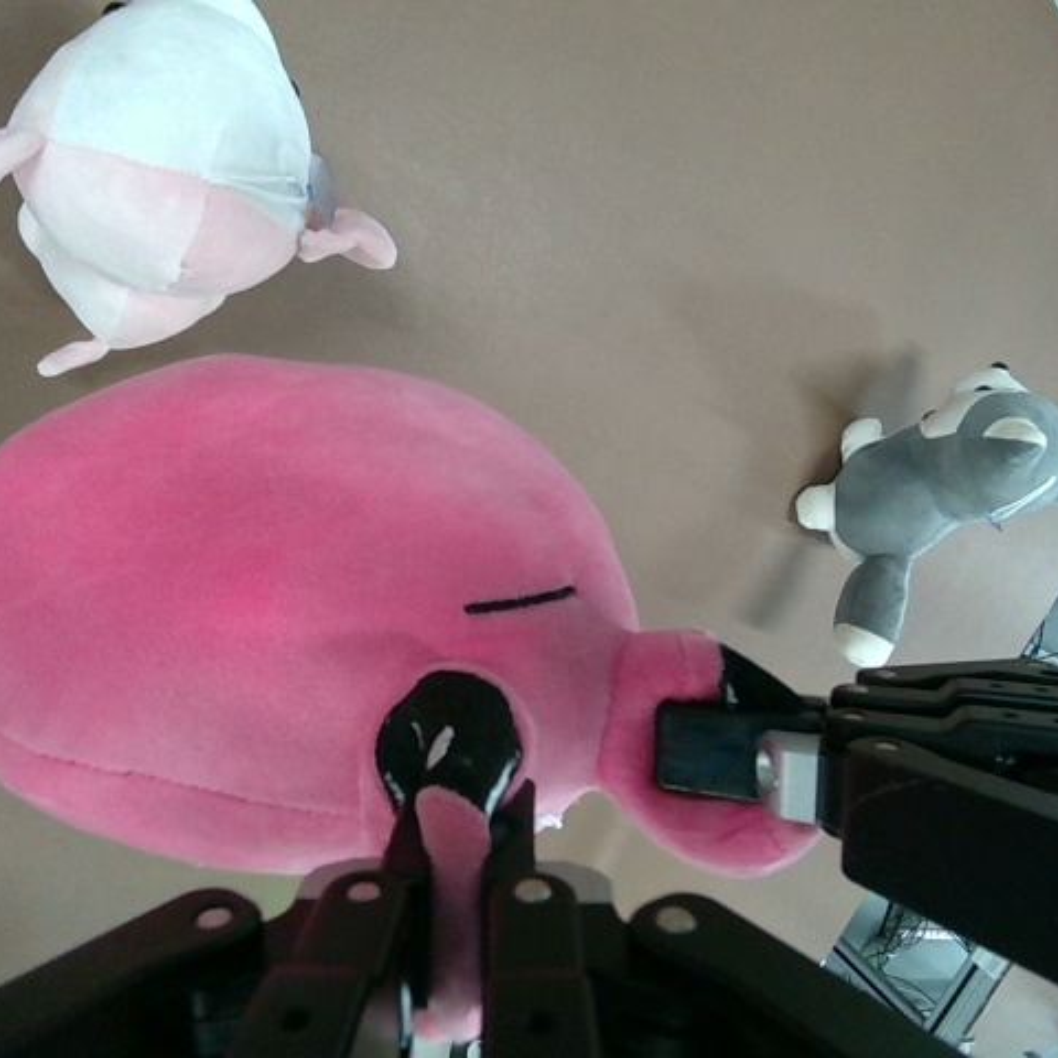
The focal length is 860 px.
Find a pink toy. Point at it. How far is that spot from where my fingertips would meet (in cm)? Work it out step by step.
Where the fingertips would meet: at (469, 861), depth ≈ 16.4 cm
Pink toy: at (195, 594), depth ≈ 18.5 cm
Ahead = object depth - fingertip depth = 18.5 - 16.4 = 2.1 cm
Right of the fingertips ≈ -6.1 cm
Down from the fingertips ≈ -5.0 cm
Total distance = √(ahead² + right² + down²) = √(2.1² + (-6.1)² + (-5.0)²) = 8.2 cm
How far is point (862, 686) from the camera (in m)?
0.230
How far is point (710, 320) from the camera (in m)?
0.628
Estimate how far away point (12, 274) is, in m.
0.410
